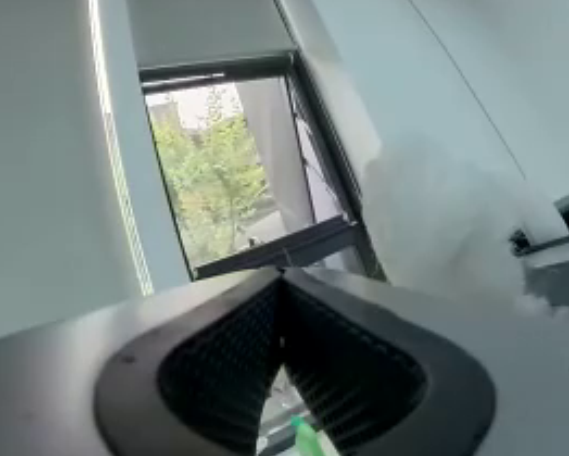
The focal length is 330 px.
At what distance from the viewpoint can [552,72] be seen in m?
1.551

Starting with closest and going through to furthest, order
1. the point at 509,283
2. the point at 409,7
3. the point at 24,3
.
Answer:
the point at 509,283 → the point at 24,3 → the point at 409,7

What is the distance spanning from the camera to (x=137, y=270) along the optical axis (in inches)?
37.64

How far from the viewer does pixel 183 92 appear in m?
1.233

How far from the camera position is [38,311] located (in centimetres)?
84.1

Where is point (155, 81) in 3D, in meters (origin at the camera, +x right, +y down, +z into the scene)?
(-0.504, -0.536, 1.111)

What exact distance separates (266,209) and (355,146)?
464mm

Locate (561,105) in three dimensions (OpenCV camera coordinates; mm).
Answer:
(1735, -617, 1597)

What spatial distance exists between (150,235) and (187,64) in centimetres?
68.6

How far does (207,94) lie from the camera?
128.5 centimetres

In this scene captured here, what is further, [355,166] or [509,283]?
[355,166]

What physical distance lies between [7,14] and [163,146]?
0.797m

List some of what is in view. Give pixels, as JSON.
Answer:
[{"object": "duster", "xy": [448, 209]}]

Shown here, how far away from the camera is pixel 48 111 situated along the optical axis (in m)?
0.866

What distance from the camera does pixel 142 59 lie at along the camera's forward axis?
100.9 centimetres

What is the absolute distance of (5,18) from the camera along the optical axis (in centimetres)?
79.1

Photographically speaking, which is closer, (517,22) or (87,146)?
(87,146)

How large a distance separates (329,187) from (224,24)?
32.51 inches
